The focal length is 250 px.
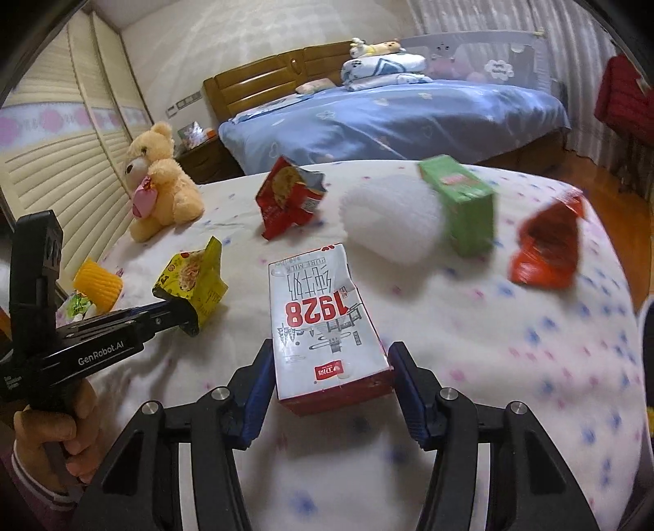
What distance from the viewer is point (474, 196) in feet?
0.443

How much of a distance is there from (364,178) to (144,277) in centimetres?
33.0

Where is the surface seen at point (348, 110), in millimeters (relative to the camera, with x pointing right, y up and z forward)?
(37, 391, 485)

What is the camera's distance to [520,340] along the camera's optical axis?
0.365ft

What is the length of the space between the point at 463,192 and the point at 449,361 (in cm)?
10.7

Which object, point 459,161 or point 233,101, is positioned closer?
point 459,161

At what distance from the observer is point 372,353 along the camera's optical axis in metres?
0.095

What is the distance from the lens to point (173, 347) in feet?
0.589

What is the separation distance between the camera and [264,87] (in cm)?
177.8

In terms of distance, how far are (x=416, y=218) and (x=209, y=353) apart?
174 mm

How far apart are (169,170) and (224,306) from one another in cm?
31.3

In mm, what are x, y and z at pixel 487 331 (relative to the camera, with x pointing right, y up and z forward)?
(90, -29, 123)

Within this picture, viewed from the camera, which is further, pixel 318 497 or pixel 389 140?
pixel 389 140

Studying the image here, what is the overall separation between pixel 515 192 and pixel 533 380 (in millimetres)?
202

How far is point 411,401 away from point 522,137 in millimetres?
1151

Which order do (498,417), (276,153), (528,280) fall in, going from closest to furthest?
(498,417)
(528,280)
(276,153)

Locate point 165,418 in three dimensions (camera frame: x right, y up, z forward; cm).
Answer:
(-5.5, -4.5, 6.0)

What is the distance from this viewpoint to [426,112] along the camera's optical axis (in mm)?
502

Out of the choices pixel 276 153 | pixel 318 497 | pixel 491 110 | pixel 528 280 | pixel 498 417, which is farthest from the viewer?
pixel 491 110

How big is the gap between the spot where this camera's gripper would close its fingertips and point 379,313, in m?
0.042

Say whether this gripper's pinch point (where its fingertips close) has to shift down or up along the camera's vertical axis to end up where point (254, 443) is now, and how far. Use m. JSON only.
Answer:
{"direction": "down", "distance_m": 0.054}

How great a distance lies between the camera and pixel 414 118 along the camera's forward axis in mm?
495

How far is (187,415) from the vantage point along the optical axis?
2.52 inches

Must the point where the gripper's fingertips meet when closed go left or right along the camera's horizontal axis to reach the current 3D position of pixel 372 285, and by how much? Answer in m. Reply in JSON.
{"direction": "right", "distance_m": 0.027}

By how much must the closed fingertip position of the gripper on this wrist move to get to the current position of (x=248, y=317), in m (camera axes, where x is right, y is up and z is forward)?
(-0.064, 0.008, 0.053)

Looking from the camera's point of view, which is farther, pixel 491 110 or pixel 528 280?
pixel 491 110

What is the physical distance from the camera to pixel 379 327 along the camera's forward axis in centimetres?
14.8
